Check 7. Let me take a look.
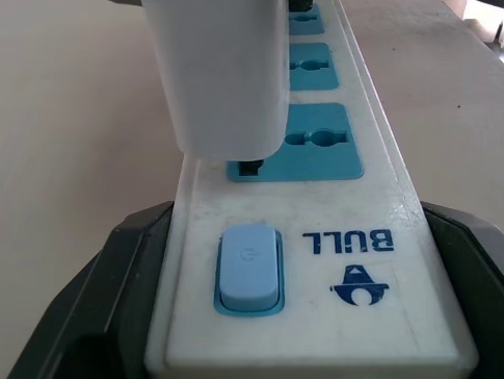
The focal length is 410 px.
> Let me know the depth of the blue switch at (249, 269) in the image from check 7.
7.6 cm.
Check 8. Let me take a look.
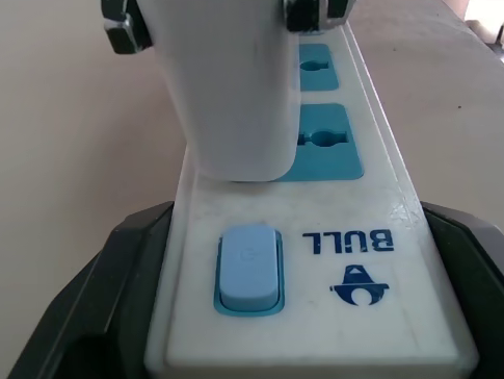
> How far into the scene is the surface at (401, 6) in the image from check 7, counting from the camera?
25.0 cm.
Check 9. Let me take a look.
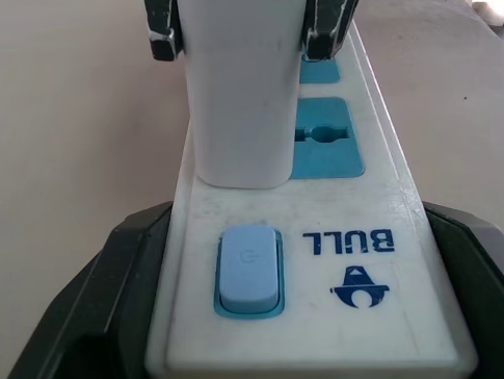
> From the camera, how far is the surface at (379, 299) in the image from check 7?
7.4 cm.
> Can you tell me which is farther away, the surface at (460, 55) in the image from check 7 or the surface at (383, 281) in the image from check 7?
The surface at (460, 55) in the image from check 7.
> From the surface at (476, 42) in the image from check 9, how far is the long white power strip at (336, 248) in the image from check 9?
17.5 cm.
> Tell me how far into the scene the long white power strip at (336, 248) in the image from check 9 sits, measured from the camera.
8.4 cm.
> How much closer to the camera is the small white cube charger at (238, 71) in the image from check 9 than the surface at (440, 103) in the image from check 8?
10.3 cm.
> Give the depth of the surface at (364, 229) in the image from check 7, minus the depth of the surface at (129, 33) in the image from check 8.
2.6 cm.
